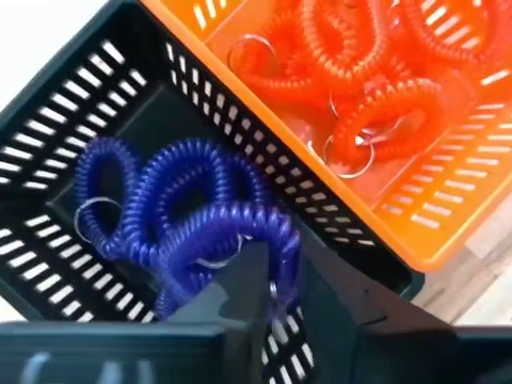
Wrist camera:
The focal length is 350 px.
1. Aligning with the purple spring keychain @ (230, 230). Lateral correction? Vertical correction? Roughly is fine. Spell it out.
left by two centimetres, up by zero centimetres
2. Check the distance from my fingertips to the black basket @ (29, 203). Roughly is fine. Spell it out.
thirteen centimetres
